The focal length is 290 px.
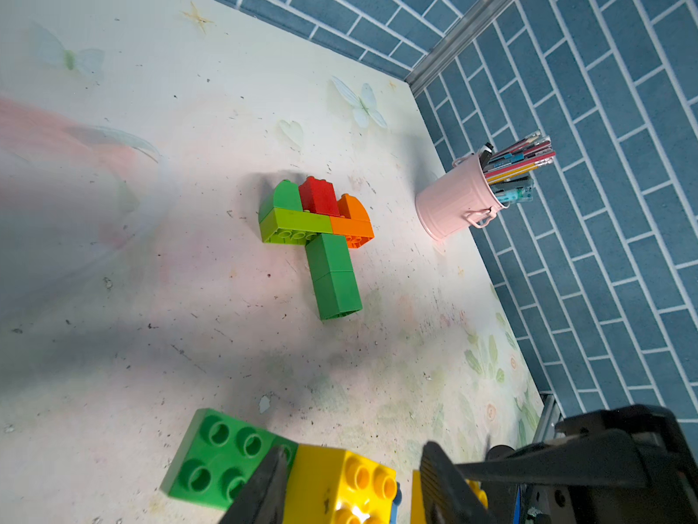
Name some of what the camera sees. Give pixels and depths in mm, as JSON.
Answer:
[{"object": "fork-shaped assembly", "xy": [321, 240], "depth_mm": 300}]

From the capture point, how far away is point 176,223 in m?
0.243

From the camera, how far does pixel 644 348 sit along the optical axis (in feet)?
1.718

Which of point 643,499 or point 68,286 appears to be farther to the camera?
point 68,286

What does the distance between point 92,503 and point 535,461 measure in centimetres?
23.6

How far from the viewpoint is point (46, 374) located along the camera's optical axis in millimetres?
167

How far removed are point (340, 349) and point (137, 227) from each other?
203 millimetres

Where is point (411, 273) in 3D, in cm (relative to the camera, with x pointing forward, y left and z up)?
(43.6, -9.3, -1.8)

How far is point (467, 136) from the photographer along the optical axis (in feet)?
2.210

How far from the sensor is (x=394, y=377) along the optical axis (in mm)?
342

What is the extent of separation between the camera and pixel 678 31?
1.490 ft

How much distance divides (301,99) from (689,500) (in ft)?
1.512

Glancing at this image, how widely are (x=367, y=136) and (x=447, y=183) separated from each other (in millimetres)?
146

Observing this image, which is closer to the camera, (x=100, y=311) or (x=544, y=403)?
(x=100, y=311)

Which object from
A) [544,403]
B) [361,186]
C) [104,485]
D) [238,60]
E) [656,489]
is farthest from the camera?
[544,403]

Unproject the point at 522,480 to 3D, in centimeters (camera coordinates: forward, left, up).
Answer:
(12.5, -7.9, -9.3)

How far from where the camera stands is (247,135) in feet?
1.061

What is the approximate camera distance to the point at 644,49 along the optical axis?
47.8cm
